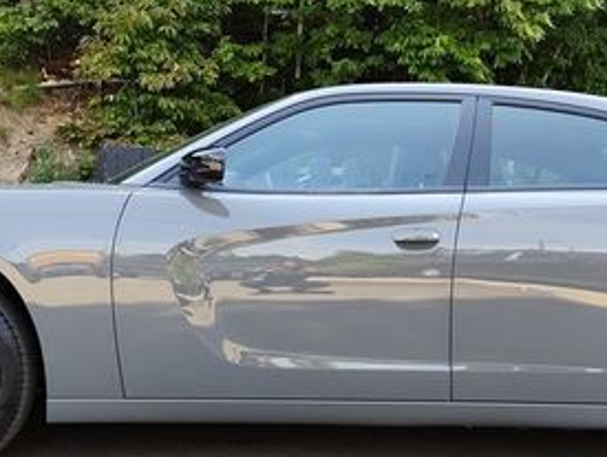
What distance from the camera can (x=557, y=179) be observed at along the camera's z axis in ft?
14.5

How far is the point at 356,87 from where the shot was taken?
469 cm

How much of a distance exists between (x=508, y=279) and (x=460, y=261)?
19 centimetres

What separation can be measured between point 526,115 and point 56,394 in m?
2.12

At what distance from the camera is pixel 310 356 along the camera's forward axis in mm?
4211

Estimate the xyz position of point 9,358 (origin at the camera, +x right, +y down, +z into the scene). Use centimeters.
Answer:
(-109, 48, 424)

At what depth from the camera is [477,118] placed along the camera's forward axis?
450 cm

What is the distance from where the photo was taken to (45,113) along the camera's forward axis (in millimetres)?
19794

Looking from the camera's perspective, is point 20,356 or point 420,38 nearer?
point 20,356

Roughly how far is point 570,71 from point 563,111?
18.2m

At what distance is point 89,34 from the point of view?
65.9 ft

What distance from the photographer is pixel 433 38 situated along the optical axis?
18.6m

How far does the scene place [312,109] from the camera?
14.9 ft

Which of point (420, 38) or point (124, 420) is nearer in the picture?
point (124, 420)

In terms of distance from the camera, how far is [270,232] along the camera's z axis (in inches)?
167

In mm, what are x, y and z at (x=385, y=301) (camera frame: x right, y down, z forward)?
(303, 270, 4200)

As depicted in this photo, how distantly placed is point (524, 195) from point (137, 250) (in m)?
1.48

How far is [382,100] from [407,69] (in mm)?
14828

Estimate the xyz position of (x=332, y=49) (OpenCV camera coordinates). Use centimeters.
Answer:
(50, -305, 1963)

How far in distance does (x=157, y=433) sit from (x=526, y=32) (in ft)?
46.8
